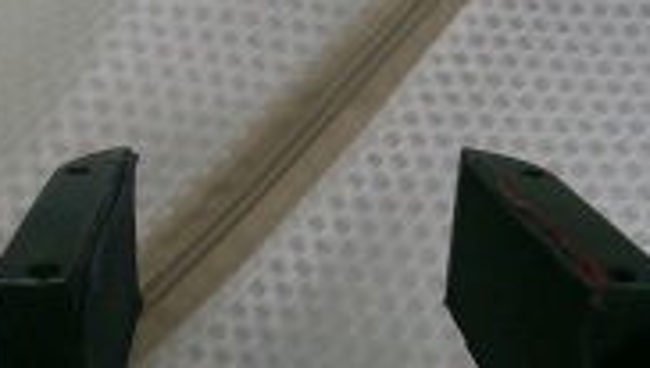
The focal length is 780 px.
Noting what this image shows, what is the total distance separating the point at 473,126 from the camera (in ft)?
0.477

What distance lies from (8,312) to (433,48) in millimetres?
109

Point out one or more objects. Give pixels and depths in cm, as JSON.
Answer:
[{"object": "tan zip", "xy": [323, 130], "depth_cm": 14.5}]

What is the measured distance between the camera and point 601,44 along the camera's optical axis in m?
0.164

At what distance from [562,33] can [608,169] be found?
32 mm

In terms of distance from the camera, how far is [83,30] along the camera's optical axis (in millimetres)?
143

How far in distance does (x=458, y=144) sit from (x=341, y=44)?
0.099 feet

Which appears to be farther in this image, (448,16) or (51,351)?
(448,16)

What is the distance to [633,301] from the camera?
0.073 m

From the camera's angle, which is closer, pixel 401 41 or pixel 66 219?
pixel 66 219

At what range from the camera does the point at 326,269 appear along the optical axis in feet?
0.447

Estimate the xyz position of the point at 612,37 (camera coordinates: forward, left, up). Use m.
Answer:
(0.165, -0.058, 0.030)

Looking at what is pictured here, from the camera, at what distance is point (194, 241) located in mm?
122

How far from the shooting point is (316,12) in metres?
0.152

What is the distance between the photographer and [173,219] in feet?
0.390

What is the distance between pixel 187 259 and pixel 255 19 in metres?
0.052

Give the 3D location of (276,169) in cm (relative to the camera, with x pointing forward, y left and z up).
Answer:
(14.0, 0.9, 0.3)
